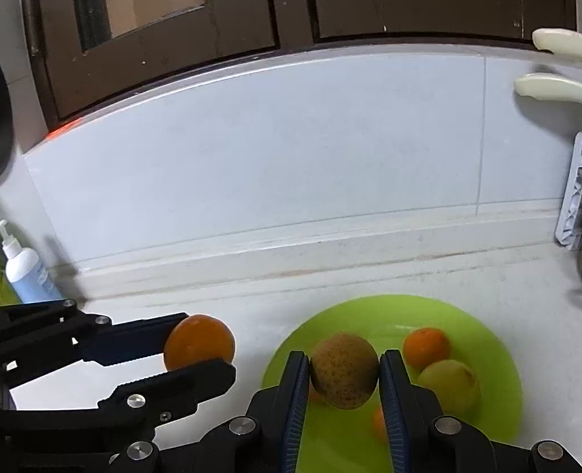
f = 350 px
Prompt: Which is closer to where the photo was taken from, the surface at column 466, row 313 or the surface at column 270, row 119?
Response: surface at column 466, row 313

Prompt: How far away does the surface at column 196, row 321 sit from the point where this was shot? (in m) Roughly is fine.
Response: 0.15

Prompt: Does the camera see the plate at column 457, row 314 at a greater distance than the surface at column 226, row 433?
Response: Yes.

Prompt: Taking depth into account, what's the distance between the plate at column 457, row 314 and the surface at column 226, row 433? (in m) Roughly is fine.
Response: 0.28

